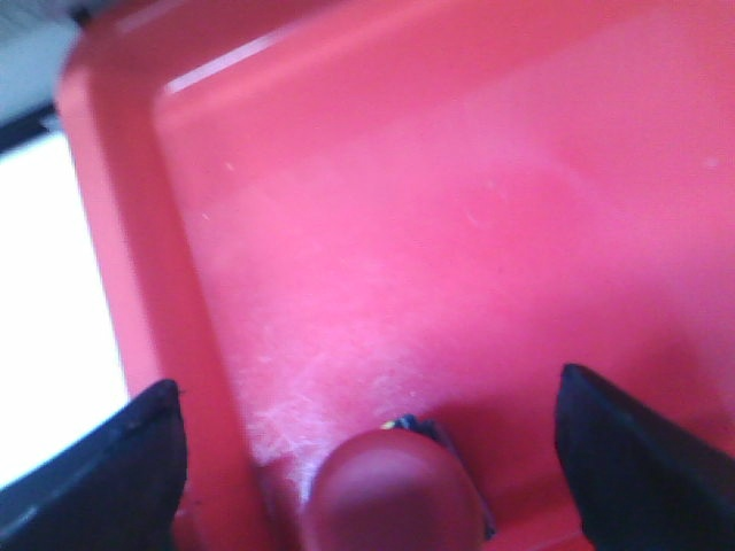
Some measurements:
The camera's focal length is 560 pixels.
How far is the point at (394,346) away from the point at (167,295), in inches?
3.3
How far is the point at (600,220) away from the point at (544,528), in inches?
4.0
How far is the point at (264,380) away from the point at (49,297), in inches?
4.0
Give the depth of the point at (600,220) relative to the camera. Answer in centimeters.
19.8
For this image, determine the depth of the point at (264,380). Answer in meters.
0.206
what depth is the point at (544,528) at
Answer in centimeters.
17.3
